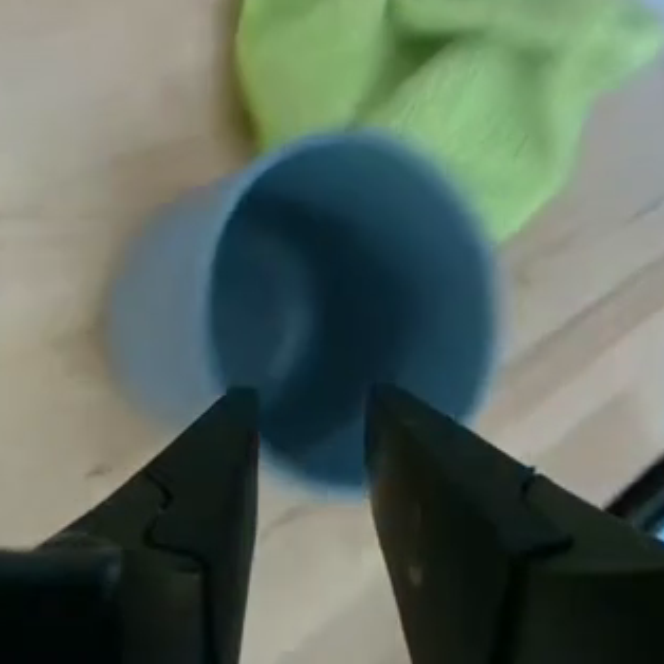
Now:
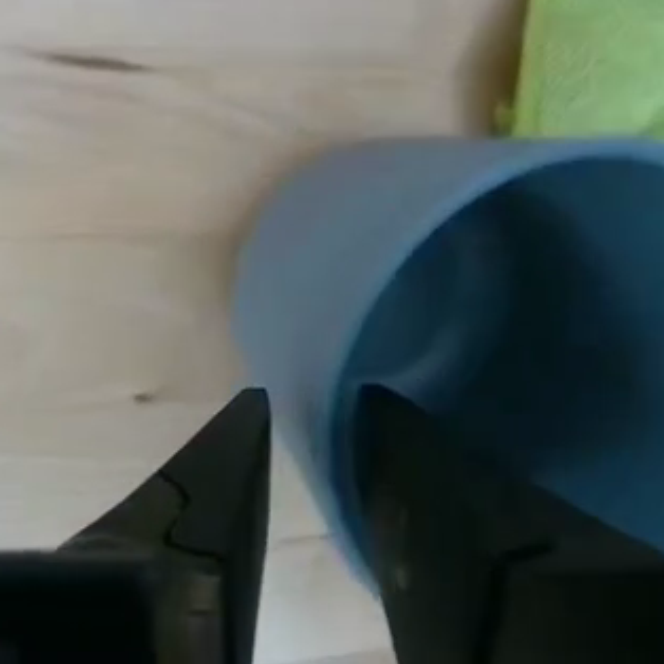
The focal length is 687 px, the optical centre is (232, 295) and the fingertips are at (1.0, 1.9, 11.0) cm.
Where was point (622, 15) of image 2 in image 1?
[300, 53]
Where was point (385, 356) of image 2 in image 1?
[252, 353]
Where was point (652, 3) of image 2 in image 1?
[314, 39]
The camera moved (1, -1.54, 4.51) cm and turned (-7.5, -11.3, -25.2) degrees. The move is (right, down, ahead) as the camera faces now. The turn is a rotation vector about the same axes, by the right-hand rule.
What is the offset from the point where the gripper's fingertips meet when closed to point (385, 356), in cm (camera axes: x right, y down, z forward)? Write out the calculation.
Same point in image 1: (252, 353)
Lens distortion: small
With the camera's turn undone = (252, 353) rotated by (7.5, 11.3, 25.2) degrees = (378, 299)
Parallax in y = 299 - 356 = -57 px
Pixels from centre = 299 - 295 = 4 px
Depth = (focal length * move down - pixels from centre * move ahead) / parallax = (687 * (-1.54) - 4 * 4.51) / (-57) = (-1057.98 - 18.04) / (-57) = -1076.02 / (-57) = 18.9 cm
Right of the camera = (x - centre x) * depth / focal length = (385 - 232) * 18.9 / 687 = 4.2 cm
Down from the camera = (y - centre y) * depth / focal length = (356 - 295) * 18.9 / 687 = 1.7 cm
Offset = (right, down, depth) - fingertips = (4.2, 1.7, 18.9) - (1.0, 1.9, 11.0) = (3.2, -0.2, 7.9) cm
Would closing now pinch that exact spot? no
